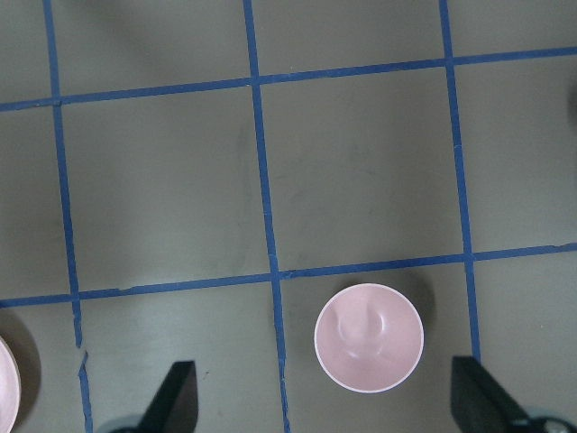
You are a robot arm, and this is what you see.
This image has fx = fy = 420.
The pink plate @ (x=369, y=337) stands 4.3cm high.
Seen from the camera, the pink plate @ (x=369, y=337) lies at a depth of 50.3cm.
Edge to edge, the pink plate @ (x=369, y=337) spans 11.8cm.
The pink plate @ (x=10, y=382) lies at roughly 49.1cm from the camera.
